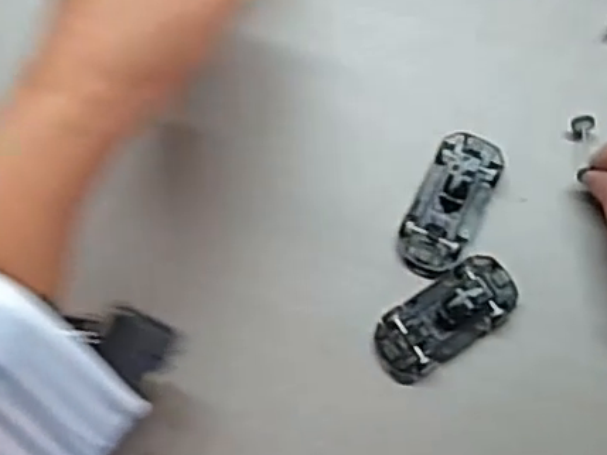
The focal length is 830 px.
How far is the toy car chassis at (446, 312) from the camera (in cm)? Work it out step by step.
Edge pixels: (380, 363), (510, 275)
Actual span ≈ 6.8 cm
Apparent span = √((510 − 380)² + (363 − 275)²) = 157 px
Depth = focal length × actual span / apparent span = 830 × 6.8 / 157 = 35.9 cm
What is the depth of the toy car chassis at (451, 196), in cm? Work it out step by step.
Edge pixels: (483, 138), (415, 274)
Actual span ≈ 6.8 cm
Apparent span = √((483 − 415)² + (274 − 138)²) = 152 px
Depth = focal length × actual span / apparent span = 830 × 6.8 / 152 = 37.1 cm
